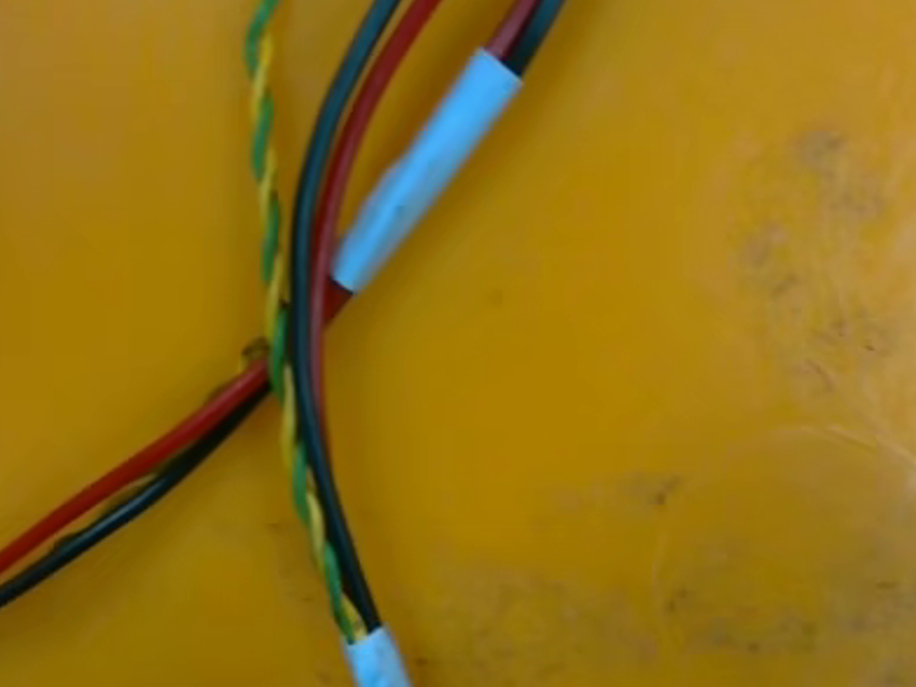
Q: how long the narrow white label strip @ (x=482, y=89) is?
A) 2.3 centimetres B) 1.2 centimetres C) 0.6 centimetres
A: A
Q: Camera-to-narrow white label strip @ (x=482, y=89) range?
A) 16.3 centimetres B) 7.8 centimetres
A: B
